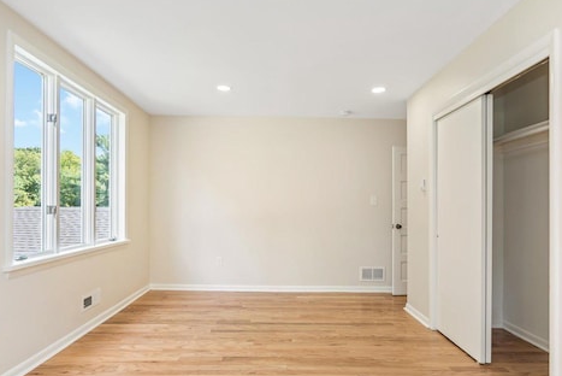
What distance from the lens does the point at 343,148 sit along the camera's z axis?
534cm

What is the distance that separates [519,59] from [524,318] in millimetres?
2445

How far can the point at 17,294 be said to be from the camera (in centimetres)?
246

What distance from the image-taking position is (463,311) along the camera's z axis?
301 centimetres

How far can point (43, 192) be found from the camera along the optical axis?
9.79 ft

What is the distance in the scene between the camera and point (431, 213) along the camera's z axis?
3.63 meters

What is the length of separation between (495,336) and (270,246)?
2.96 m

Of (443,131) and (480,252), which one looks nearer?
(480,252)

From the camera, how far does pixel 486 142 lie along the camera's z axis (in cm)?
285

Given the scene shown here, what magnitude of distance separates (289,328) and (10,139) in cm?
285

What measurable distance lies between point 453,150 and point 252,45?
2.00 meters

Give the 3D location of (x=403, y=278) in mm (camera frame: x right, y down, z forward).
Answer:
(1772, 1324, 5087)

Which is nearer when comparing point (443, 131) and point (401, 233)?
point (443, 131)

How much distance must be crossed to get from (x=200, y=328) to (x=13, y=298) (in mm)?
1657

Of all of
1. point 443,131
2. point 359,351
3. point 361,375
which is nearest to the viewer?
point 361,375

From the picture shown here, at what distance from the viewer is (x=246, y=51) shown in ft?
10.2

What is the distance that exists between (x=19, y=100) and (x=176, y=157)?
2.62m

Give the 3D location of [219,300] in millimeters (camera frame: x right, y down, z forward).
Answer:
(-816, 1500, 4622)

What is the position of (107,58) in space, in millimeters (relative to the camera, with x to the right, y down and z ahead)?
(-1564, -1155, 3308)

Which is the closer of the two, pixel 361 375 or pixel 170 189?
pixel 361 375

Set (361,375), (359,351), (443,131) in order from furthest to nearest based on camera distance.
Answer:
(443,131), (359,351), (361,375)

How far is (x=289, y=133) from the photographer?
5343 millimetres

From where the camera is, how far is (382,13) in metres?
2.54
